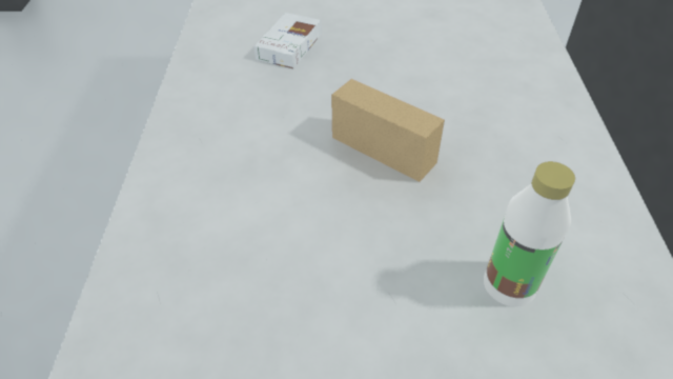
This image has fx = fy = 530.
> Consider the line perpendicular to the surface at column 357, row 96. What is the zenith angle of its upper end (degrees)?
Roughly 0°.
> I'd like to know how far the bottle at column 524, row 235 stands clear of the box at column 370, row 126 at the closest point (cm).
Roughly 13.1 centimeters.
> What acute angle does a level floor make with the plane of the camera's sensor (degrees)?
Roughly 43°.
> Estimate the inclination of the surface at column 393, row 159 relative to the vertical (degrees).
Roughly 0°.
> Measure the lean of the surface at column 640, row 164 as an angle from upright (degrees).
Roughly 0°.
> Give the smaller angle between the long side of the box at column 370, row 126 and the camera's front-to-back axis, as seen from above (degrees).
Roughly 52°.
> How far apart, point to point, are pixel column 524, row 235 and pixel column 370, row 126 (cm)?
Roughly 23.9 centimeters.
